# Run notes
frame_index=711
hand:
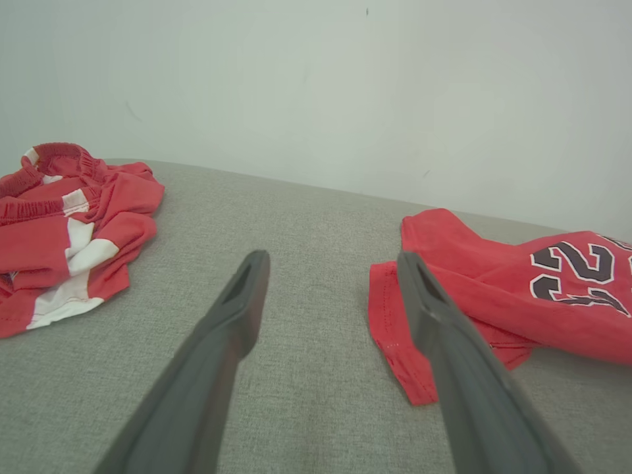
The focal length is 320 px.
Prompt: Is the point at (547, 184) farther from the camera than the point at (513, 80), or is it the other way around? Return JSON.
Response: {"estimate": "point at (547, 184)"}

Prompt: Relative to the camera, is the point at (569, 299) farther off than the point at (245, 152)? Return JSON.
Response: {"estimate": false}

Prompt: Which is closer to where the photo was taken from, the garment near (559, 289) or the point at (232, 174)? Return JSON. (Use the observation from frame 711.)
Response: {"estimate": "garment near (559, 289)"}

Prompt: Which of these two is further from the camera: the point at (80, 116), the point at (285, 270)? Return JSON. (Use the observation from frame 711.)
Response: {"estimate": "point at (80, 116)"}

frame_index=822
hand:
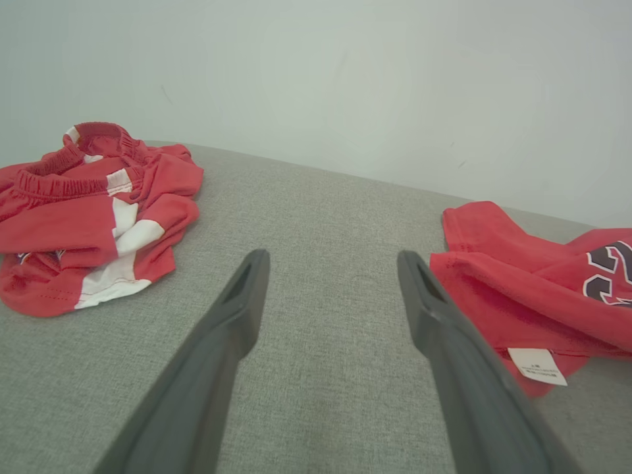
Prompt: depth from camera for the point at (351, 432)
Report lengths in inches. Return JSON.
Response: {"estimate_in": 6.6}

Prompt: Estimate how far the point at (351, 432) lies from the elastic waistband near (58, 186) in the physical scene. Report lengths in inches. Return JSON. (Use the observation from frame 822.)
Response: {"estimate_in": 11.1}

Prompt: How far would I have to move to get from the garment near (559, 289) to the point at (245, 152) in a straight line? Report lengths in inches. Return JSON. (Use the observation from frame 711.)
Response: {"estimate_in": 21.8}

